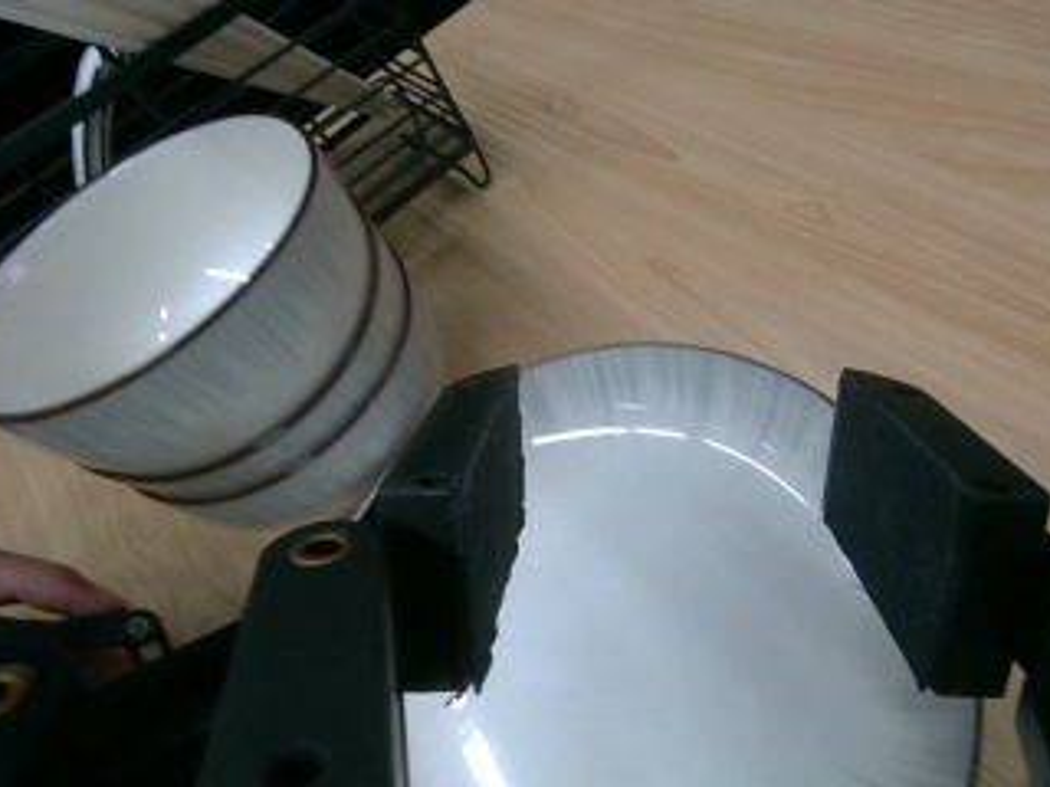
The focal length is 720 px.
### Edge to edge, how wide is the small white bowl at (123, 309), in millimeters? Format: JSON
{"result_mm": 100}

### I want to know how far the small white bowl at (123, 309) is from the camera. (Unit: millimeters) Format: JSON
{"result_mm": 235}

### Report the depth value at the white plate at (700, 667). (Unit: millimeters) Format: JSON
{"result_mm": 199}

